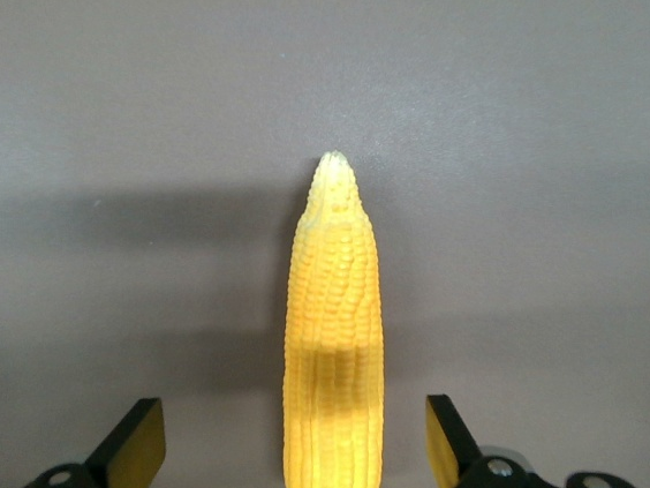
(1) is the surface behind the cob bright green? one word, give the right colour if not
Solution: Grey
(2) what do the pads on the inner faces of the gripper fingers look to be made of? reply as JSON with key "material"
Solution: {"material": "foam or rubber"}
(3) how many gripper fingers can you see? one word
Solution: Two
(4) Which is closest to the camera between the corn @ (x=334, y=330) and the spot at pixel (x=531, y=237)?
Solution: corn @ (x=334, y=330)
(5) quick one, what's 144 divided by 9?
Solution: 144 divided by 9 is 16.
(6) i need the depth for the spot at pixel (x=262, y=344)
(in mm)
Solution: 233
